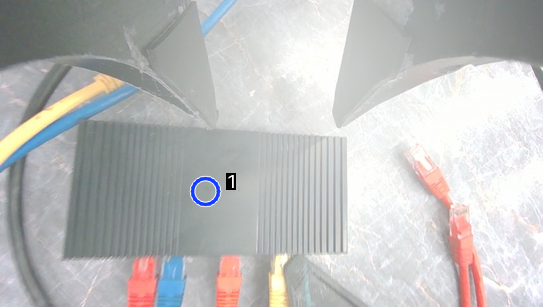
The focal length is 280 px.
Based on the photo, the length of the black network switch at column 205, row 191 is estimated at 5.7 inches.
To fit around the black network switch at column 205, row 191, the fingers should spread 2.5 inches.
